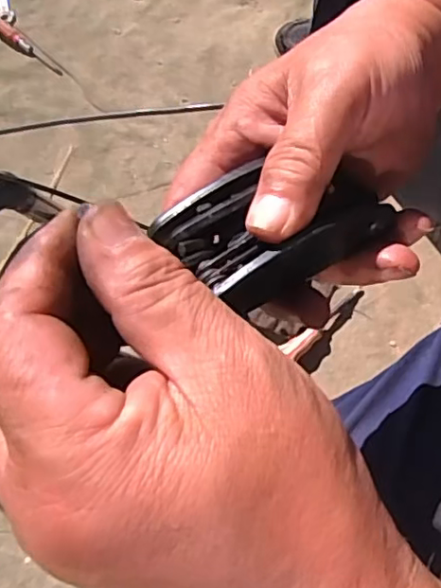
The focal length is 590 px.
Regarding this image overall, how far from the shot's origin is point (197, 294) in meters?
0.162

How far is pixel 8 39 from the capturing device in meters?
0.960

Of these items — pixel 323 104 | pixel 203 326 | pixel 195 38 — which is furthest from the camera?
pixel 195 38

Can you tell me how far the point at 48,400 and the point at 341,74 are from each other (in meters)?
0.141

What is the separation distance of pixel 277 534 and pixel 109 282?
7.5 cm

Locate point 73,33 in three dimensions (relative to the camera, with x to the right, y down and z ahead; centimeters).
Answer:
(-23.8, -42.4, 95.7)

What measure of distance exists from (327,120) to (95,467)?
131 mm

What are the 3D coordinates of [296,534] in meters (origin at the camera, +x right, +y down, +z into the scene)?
(0.018, 0.056, 0.144)

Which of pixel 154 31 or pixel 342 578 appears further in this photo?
pixel 154 31

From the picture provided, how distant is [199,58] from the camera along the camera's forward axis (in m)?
0.907

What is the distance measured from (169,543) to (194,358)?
42 millimetres

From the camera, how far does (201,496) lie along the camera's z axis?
0.136 m

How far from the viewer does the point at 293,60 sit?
0.218 meters

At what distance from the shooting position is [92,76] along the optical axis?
93.5cm

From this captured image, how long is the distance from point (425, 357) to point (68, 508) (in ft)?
0.966

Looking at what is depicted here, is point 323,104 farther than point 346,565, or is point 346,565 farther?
point 323,104

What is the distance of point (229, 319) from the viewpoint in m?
0.159

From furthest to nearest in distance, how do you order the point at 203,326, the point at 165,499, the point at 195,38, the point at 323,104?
the point at 195,38, the point at 323,104, the point at 203,326, the point at 165,499

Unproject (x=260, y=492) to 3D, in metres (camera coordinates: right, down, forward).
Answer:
(0.010, 0.045, 0.141)

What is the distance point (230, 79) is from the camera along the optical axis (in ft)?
2.939

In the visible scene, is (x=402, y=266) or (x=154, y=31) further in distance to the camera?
(x=154, y=31)

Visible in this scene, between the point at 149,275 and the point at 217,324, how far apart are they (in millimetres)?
22

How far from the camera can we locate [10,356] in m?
0.143
